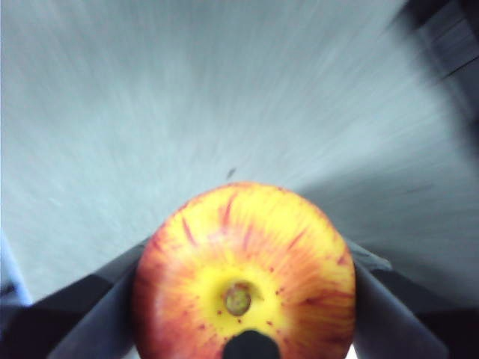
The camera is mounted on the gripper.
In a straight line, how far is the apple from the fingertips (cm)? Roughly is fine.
5 cm.
